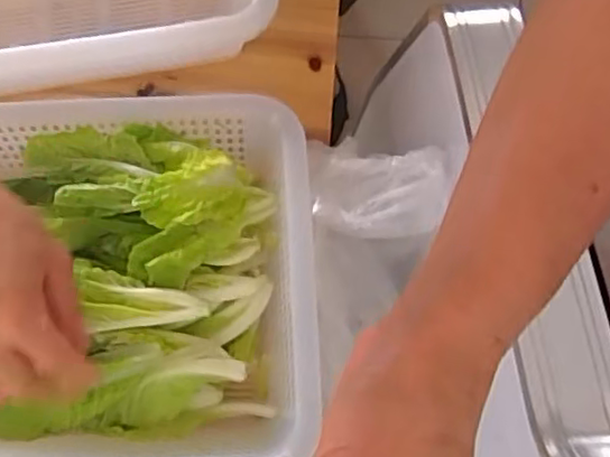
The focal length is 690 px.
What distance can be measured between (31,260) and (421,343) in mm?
216

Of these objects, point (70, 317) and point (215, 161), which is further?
point (215, 161)

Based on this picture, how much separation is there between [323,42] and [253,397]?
29.0cm

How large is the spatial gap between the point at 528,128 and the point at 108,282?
278 millimetres

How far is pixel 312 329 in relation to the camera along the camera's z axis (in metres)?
0.434

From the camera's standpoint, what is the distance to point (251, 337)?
499 mm

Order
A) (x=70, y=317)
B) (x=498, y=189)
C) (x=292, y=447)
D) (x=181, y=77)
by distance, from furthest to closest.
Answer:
1. (x=181, y=77)
2. (x=292, y=447)
3. (x=70, y=317)
4. (x=498, y=189)

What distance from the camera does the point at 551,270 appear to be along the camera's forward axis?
239 millimetres

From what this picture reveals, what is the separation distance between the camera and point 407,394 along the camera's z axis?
0.212 metres

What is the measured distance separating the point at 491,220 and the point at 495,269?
0.023 metres

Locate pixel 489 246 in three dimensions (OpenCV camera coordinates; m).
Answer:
(0.060, 0.006, 0.238)

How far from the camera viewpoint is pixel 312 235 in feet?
1.480

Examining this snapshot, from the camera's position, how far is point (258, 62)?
0.562 meters

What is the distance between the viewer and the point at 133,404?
45.3cm

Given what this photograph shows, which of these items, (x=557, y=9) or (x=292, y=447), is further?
(x=292, y=447)

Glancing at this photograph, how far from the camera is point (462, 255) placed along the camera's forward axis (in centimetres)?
24.5

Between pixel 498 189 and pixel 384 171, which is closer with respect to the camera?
pixel 498 189

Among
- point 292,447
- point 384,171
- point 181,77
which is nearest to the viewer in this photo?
point 292,447

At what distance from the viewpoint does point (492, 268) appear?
0.231 meters

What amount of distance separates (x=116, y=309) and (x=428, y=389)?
261 mm

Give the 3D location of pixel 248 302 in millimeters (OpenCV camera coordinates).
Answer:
(-39, 50, 464)

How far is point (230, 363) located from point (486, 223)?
0.783 feet

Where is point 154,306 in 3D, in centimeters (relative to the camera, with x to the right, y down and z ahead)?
(-9.5, 4.9, 42.7)
